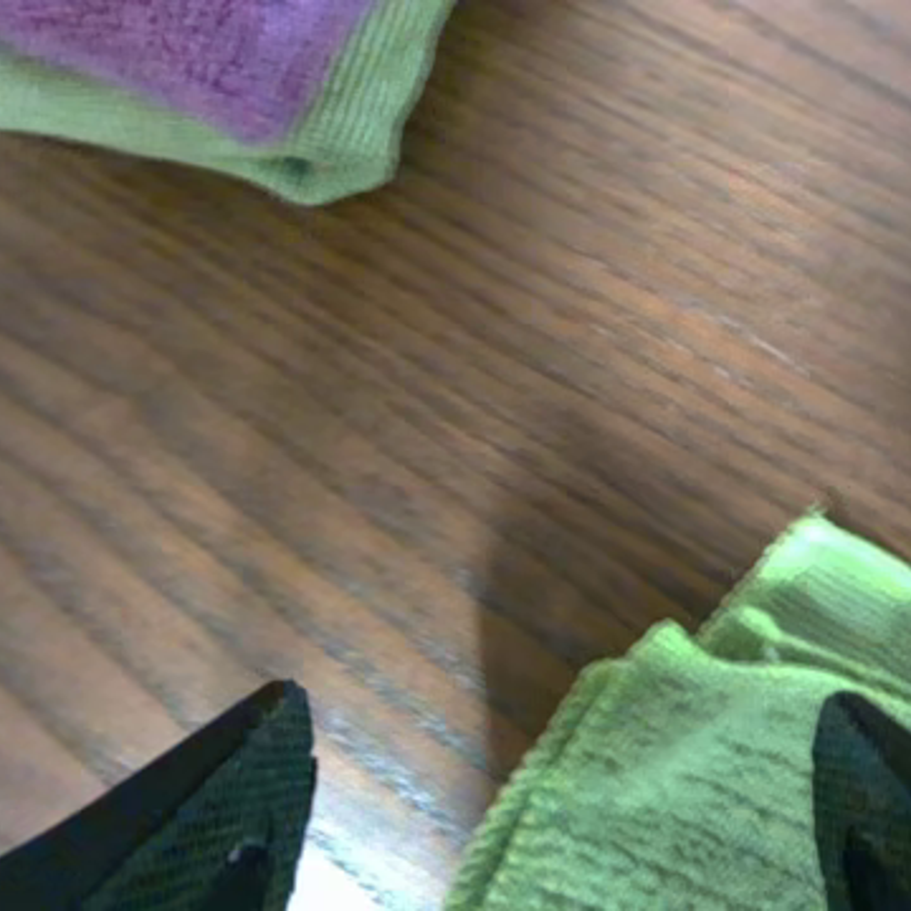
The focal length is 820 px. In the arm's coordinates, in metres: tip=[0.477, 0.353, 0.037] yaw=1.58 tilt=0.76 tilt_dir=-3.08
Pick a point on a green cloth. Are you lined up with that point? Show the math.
Green cloth: at (649, 818)
Going straight down, the gripper lands at: (568, 748)
Offset right in the picture ≈ 0.012 m
Offset up in the picture ≈ -0.010 m
Picture right, in the arm's axes = (cos(yaw), sin(yaw)) = (cos(1.58), sin(1.58)) = (-0.009, 1.000)
Picture up, in the arm's axes = (-sin(yaw), cos(yaw)) = (-1.000, -0.009)
Move = offset right × picture right + offset up × picture up = 0.012 × (-0.009, 1.000) + (-0.010) × (-1.000, -0.009) = (0.010, 0.012) m
Goal = tip + move = (0.477, 0.353) + (0.010, 0.012) = (0.487, 0.365) m
Distance to move = √(0.010² + 0.012²) = 0.016 m
Lined up (within 0.02 m)? 0.016 < 0.02, so yes
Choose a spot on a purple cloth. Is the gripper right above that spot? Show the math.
Purple cloth: at (226, 59)
Going straight down, the gripper lands at: (568, 748)
Offset right in the picture ≈ -0.049 m
Offset up in the picture ≈ 0.093 m
Picture right, in the arm's axes = (cos(yaw), sin(yaw)) = (cos(1.58), sin(1.58)) = (-0.009, 1.000)
Picture up, in the arm's axes = (-sin(yaw), cos(yaw)) = (-1.000, -0.009)
Move = offset right × picture right + offset up × picture up = -0.049 × (-0.009, 1.000) + 0.093 × (-1.000, -0.009) = (-0.093, -0.050) m
Goal = tip + move = (0.477, 0.353) + (-0.093, -0.050) = (0.384, 0.303) m
Distance to move = √((-0.093)² + (-0.050)²) = 0.106 m
Lined up (within 0.02 m)? 0.106 ≥ 0.02, so no
